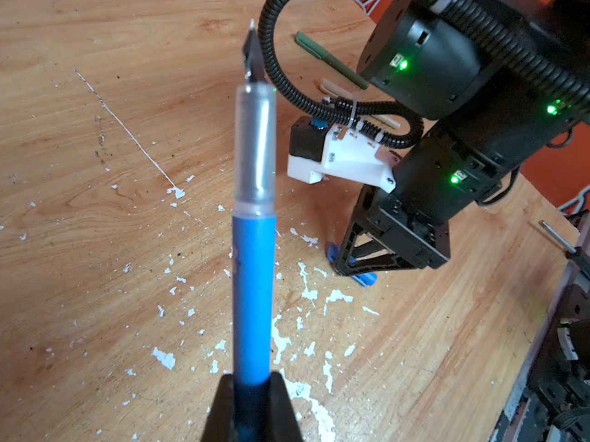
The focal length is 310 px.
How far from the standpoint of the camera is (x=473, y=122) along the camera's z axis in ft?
0.70

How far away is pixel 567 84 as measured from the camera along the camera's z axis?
0.545 ft

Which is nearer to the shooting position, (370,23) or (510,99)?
(510,99)

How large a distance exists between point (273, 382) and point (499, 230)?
1.628ft

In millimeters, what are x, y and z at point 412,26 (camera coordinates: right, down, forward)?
(61, -98, 175)

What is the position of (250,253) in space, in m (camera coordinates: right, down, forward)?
(-0.012, 0.008, 0.078)

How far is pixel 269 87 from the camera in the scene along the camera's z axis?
0.240ft

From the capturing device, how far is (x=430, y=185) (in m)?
0.24

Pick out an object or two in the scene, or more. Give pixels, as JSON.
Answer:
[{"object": "beige pen", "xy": [336, 88]}]

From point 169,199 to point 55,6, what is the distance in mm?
276

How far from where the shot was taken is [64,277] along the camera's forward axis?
8.57 inches

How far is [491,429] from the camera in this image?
1.085ft

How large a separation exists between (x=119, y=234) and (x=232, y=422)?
226 mm

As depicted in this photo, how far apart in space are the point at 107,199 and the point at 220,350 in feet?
0.53

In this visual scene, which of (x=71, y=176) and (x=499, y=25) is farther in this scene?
(x=71, y=176)

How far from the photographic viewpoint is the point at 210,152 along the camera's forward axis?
0.33m

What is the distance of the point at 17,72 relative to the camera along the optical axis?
26.8 cm

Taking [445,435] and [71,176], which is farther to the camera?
[445,435]
